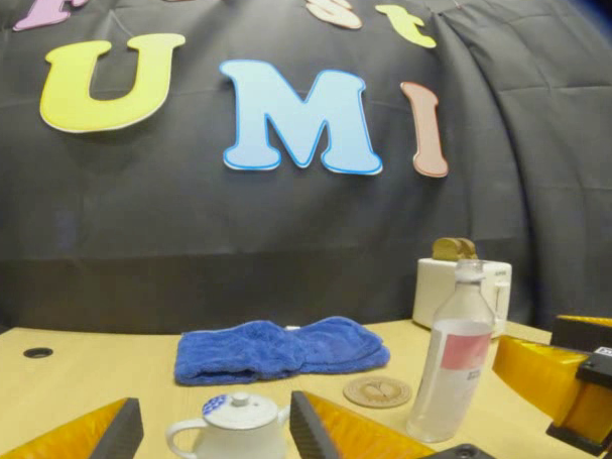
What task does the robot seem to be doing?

Possibly reaching for the white teapot

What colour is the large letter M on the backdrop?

Light blue

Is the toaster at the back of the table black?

No, the toaster is white.

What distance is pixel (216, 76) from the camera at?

67.9 centimetres

